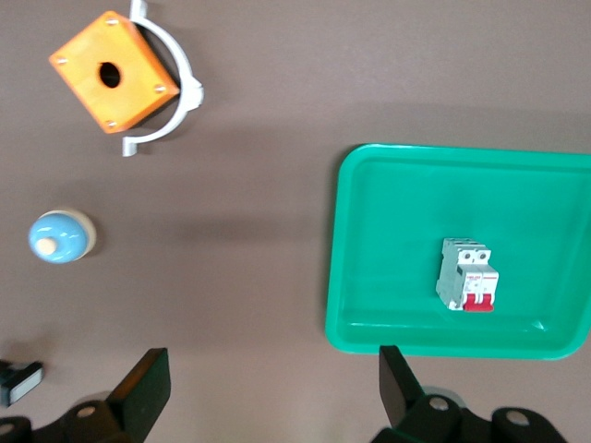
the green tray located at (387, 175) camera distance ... 40.9 cm.
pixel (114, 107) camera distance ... 32.2 cm.
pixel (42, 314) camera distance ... 46.7 cm.
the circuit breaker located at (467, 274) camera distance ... 38.0 cm.
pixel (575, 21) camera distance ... 35.8 cm.
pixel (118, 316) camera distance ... 46.9 cm.
